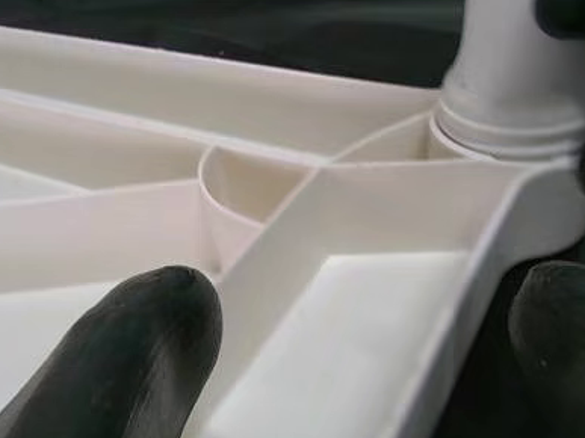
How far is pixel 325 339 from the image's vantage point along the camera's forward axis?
142 mm

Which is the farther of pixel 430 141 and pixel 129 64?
pixel 129 64

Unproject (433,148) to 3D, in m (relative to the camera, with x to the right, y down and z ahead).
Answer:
(0.041, -0.020, 0.180)

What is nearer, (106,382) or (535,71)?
(106,382)

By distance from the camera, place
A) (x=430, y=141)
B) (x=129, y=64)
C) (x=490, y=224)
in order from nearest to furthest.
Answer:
1. (x=490, y=224)
2. (x=430, y=141)
3. (x=129, y=64)

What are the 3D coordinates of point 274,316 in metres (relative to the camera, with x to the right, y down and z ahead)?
(-0.004, 0.024, 0.148)

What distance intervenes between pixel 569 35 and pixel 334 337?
83 millimetres

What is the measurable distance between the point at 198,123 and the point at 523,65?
11.8cm

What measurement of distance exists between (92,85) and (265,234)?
0.132 meters

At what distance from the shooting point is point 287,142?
0.712 ft

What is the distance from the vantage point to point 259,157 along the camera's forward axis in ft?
0.570

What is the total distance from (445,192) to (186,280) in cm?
8.5

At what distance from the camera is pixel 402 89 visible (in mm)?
190

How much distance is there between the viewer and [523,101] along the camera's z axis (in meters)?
0.159

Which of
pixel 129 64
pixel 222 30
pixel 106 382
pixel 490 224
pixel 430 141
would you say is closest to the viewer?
pixel 106 382

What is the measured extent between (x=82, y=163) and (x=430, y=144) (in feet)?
0.364

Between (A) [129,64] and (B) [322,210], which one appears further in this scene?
(A) [129,64]

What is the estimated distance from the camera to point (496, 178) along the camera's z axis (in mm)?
152

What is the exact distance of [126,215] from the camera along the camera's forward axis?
6.60 inches

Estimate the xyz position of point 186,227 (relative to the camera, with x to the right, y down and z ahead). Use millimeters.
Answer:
(-28, 2, 169)

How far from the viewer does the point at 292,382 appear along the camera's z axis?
0.432ft

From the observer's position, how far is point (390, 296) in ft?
0.492

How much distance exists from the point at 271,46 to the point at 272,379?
186mm
